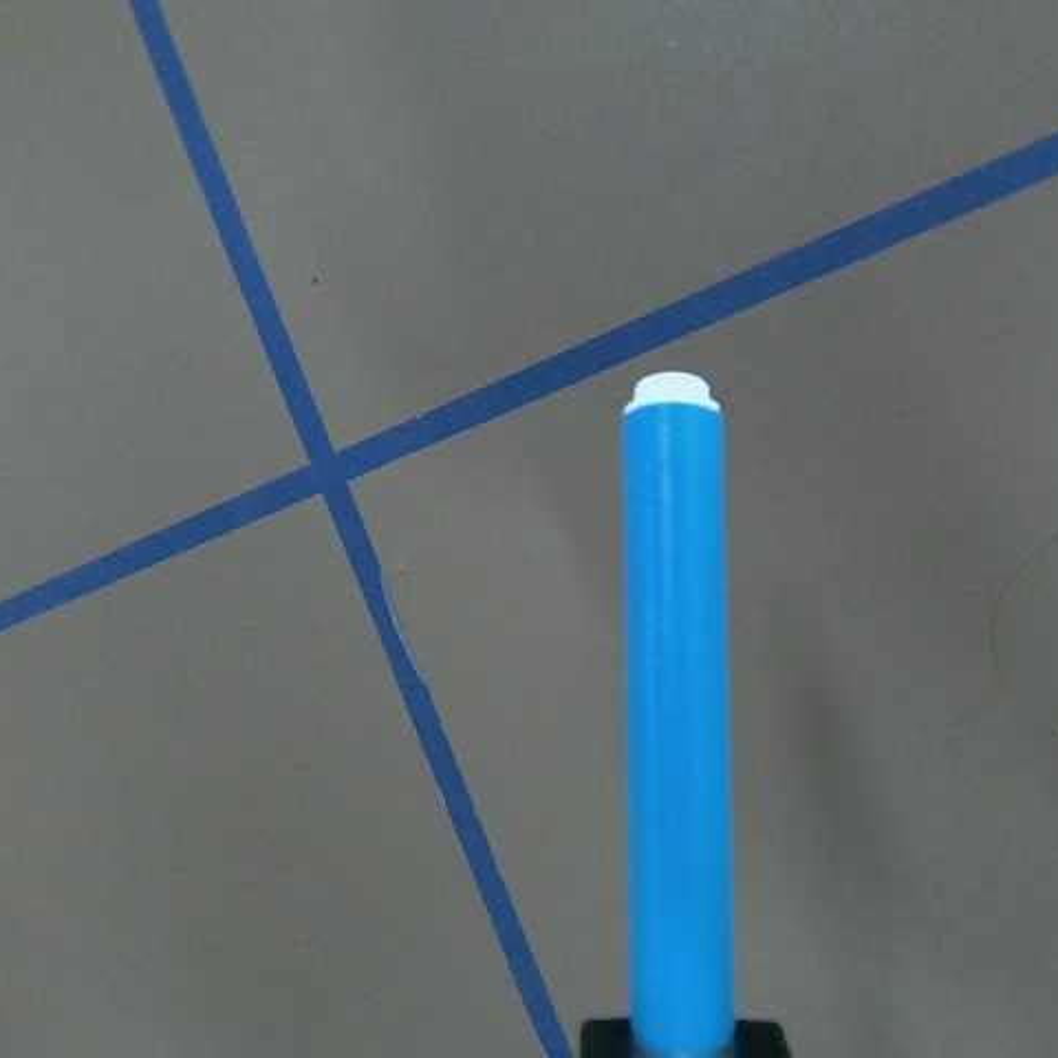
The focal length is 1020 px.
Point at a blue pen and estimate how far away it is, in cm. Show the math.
Position in the image: (673, 435)
Opposite edges: (629, 716), (728, 714)
Span in the image = sqrt((728 - 629)**2 + (716 - 714)**2) = 99 px
True span ~ 1.4 cm
Depth = focal length * true span / span in the image = 1020 * 1.4 / 99 = 14.4 cm
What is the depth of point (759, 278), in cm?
28.7
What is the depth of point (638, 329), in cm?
29.8
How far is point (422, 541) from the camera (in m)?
0.33
